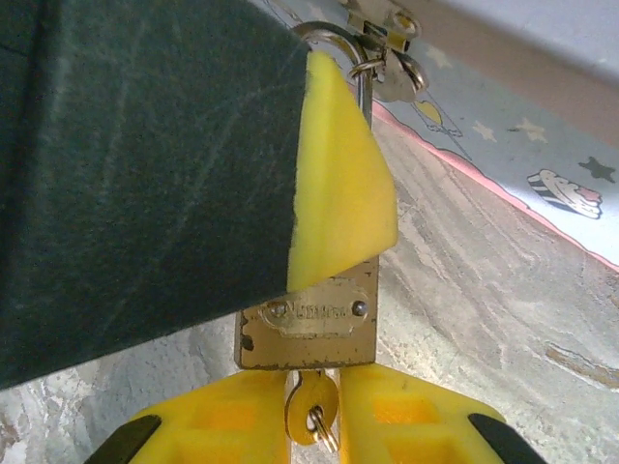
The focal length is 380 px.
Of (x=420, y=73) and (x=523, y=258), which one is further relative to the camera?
(x=523, y=258)

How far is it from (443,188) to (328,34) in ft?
0.212

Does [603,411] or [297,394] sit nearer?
[297,394]

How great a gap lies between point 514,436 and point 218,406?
5.1 cm

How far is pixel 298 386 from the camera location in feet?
0.251

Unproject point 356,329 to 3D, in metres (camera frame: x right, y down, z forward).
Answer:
(0.009, 0.020, 0.078)

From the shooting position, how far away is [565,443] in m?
0.102

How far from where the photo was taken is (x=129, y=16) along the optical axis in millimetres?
44

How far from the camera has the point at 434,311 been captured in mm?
119

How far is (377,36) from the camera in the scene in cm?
8.3

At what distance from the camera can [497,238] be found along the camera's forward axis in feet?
0.384

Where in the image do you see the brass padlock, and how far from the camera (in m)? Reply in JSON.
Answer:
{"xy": [308, 324], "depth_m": 0.074}

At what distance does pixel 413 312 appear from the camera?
0.398 feet

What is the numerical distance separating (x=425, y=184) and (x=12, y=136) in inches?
4.42

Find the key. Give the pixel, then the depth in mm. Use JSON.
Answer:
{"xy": [311, 406], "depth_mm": 77}

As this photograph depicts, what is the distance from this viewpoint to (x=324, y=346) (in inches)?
2.98

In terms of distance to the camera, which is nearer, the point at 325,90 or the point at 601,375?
the point at 325,90

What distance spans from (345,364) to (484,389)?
0.058m

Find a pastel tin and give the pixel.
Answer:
[503,145]

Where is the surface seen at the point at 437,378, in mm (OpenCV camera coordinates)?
(39, 45, 115)
